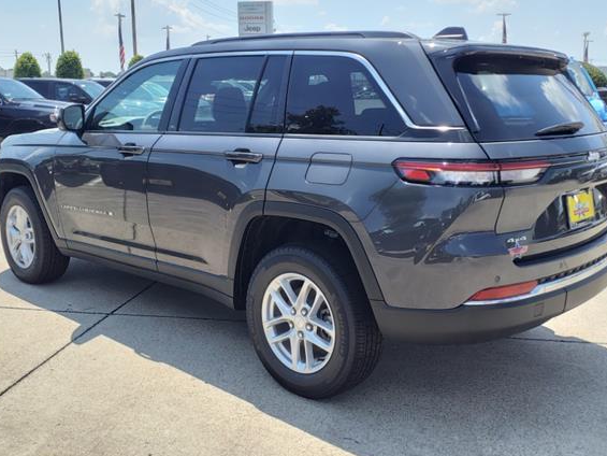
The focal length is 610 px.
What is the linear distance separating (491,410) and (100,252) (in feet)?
9.73

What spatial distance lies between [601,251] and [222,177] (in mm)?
2081

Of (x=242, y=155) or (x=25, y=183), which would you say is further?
(x=25, y=183)

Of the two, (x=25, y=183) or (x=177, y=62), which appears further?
(x=25, y=183)

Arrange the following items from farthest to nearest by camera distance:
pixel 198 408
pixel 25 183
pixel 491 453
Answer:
pixel 25 183 → pixel 198 408 → pixel 491 453

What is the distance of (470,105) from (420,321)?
99cm

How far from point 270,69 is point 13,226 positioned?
124 inches

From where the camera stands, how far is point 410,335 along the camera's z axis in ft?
9.20

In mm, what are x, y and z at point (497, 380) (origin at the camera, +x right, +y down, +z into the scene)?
(1095, 856, 3406)

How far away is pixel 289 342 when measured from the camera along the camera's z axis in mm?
3359

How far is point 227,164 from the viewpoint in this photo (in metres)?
3.45

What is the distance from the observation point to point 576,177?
2.86m

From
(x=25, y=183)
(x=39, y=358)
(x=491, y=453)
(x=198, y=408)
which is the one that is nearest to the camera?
(x=491, y=453)

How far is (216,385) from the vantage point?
11.4ft

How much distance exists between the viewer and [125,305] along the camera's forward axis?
4.73 meters

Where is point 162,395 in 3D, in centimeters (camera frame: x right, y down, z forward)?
(-78, 92, 337)

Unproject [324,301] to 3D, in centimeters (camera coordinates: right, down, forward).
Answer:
(11, 38, 310)

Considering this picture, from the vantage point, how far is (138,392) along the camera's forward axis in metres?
3.41

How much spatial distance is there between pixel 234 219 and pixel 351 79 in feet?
3.33

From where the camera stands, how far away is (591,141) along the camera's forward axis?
9.97 ft

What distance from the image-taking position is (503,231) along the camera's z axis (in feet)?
8.61

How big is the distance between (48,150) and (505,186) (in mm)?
3623

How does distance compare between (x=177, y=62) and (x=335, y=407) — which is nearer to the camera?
(x=335, y=407)
